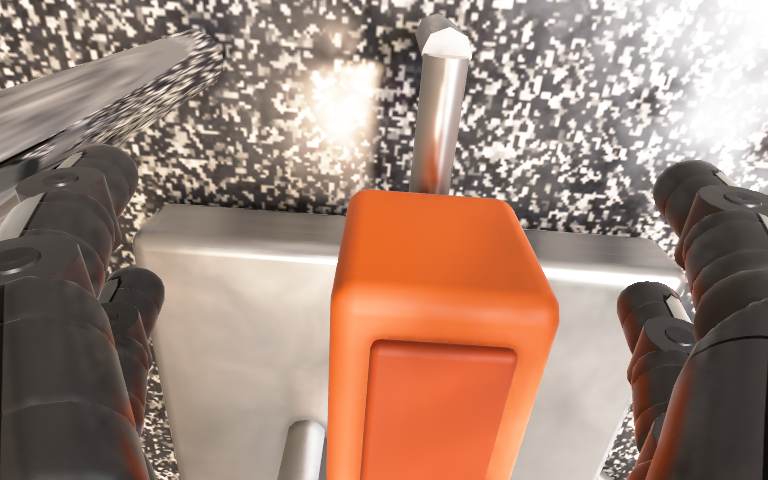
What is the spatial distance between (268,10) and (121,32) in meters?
0.08

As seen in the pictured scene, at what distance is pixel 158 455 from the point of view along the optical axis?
43.6cm

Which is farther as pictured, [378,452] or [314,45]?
[314,45]

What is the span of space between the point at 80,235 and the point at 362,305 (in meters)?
0.07

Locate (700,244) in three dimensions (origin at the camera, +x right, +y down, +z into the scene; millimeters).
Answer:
(60, 1, 93)

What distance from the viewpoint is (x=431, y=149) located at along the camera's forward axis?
0.20 metres

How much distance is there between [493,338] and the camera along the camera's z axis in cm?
14.5

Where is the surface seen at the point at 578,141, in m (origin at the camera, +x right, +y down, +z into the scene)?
(0.115, -0.058, 0.290)

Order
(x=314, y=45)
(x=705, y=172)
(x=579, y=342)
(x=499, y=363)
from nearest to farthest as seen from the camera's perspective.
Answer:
(x=705, y=172) < (x=499, y=363) < (x=314, y=45) < (x=579, y=342)

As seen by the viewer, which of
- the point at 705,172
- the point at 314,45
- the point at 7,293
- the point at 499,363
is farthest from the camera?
the point at 314,45

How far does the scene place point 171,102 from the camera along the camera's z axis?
19.5 cm

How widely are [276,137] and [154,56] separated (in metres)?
0.11

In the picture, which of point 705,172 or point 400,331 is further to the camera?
point 400,331

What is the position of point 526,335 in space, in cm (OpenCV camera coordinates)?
(4.2, 2.8, 14.5)

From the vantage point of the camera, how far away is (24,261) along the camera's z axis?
2.89 inches

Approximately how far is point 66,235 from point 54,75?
0.283ft

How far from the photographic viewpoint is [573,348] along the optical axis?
0.30 meters

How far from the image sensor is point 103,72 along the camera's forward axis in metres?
0.16

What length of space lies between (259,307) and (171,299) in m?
0.05

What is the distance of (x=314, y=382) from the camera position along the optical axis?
320 mm

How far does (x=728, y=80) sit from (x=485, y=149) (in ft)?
0.45

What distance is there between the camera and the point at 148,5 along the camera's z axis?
25.8 centimetres

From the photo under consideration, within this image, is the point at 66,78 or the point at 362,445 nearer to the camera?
the point at 66,78
